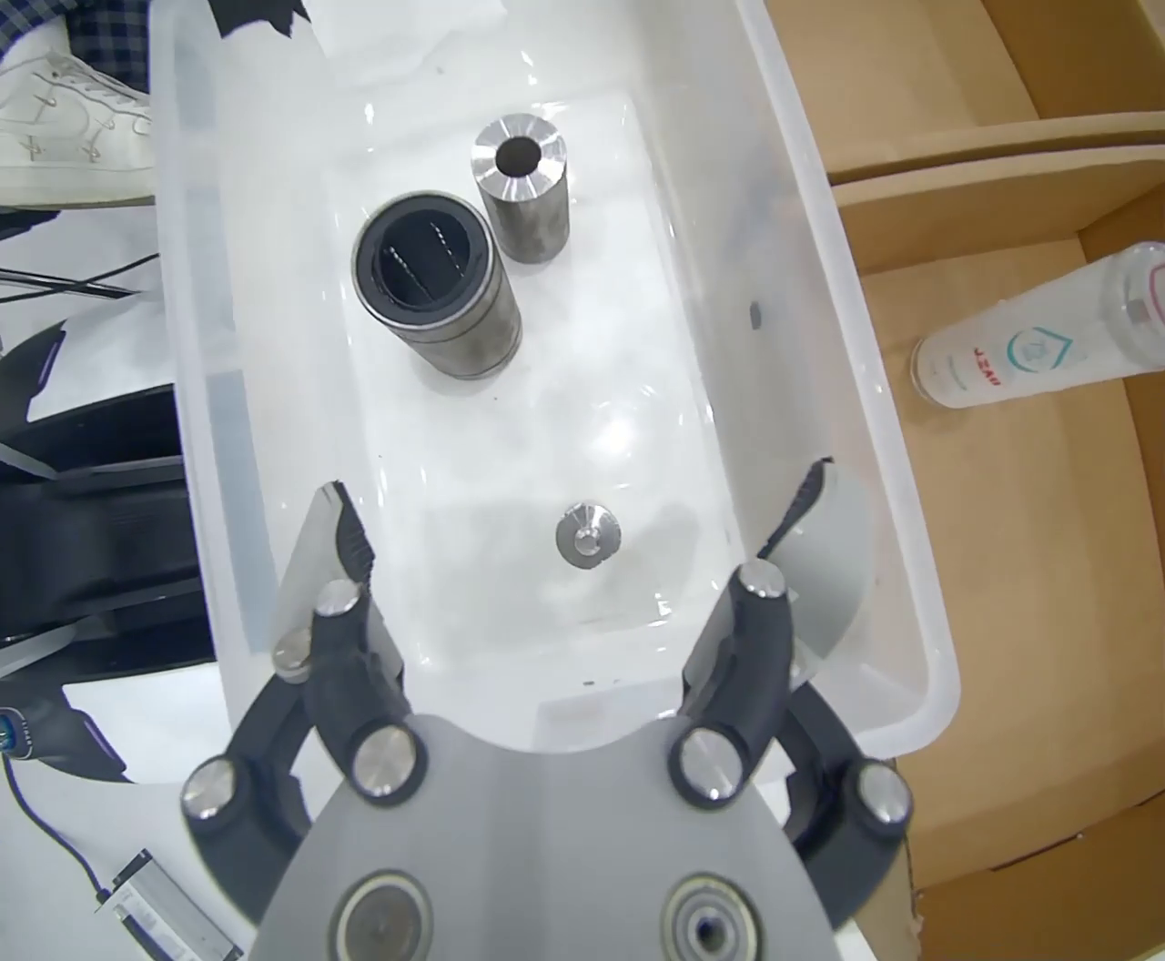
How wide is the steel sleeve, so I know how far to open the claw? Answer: 3.5 centimetres
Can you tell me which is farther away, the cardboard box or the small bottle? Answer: The cardboard box
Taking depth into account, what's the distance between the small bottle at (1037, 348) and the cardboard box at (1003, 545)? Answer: 10.9 centimetres
